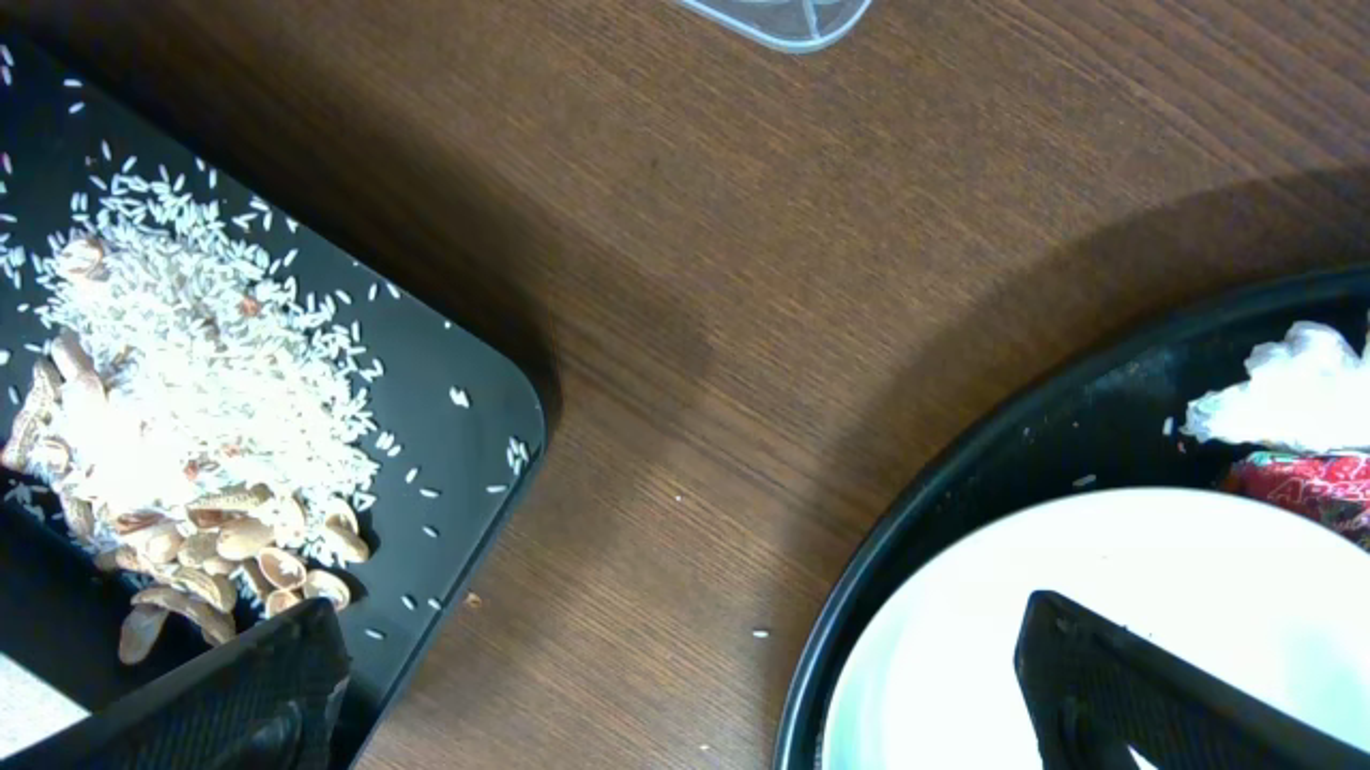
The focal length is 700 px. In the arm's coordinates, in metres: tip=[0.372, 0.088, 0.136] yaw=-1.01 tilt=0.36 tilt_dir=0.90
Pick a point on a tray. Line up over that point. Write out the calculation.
Tray: at (73, 135)
Where the gripper would land: (736, 436)
Gap right in the image ≈ -0.235 m
Gap up in the image ≈ 0.103 m
Image right, in the arm's axes = (cos(yaw), sin(yaw)) = (cos(-1.01), sin(-1.01)) = (0.532, -0.847)
Image up, in the arm's axes = (-sin(yaw), cos(yaw)) = (0.847, 0.532)
Move = gap right × image right + gap up × image up = -0.235 × (0.532, -0.847) + 0.103 × (0.847, 0.532) = (-0.038, 0.254) m
New position = tip + move = (0.372, 0.088) + (-0.038, 0.254) = (0.334, 0.342) m
Distance to move = √((-0.038)² + 0.254²) = 0.257 m
Lined up already (within 0.02 m)? 0.257 ≥ 0.02, so no
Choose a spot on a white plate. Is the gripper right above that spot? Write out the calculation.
White plate: at (1210, 570)
Where the gripper would land: (736, 436)
Gap right in the image ≈ 0.150 m
Gap up in the image ≈ -0.036 m
Image right, in the arm's axes = (cos(yaw), sin(yaw)) = (cos(-1.01), sin(-1.01)) = (0.532, -0.847)
Image up, in the arm's axes = (-sin(yaw), cos(yaw)) = (0.847, 0.532)
Move = gap right × image right + gap up × image up = 0.150 × (0.532, -0.847) + (-0.036) × (0.847, 0.532) = (0.049, -0.146) m
New position = tip + move = (0.372, 0.088) + (0.049, -0.146) = (0.421, -0.058) m
Distance to move = √(0.049² + (-0.146)²) = 0.154 m
Lined up (within 0.02 m)? 0.154 ≥ 0.02, so no
